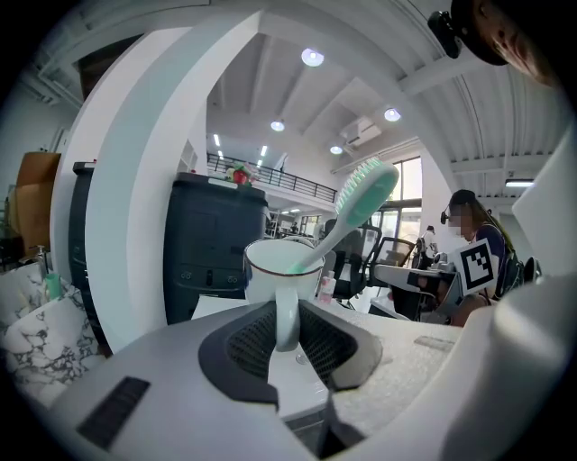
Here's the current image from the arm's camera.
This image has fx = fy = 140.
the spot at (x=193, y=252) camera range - 56.9cm.
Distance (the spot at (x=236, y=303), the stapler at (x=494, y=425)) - No stapler in view.
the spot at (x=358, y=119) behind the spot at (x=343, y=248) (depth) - 260.8cm.
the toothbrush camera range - 8.5cm.
